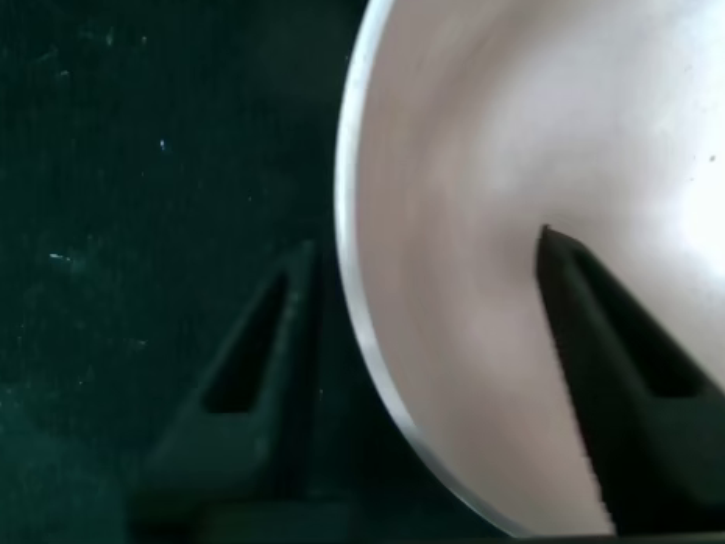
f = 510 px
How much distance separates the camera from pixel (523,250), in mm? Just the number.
137

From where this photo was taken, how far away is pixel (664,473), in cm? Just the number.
6.9

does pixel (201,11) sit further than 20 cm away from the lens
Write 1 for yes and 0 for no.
0

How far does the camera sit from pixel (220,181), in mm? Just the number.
138

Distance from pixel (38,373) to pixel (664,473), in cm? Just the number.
16.1

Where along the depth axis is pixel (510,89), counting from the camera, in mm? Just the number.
124

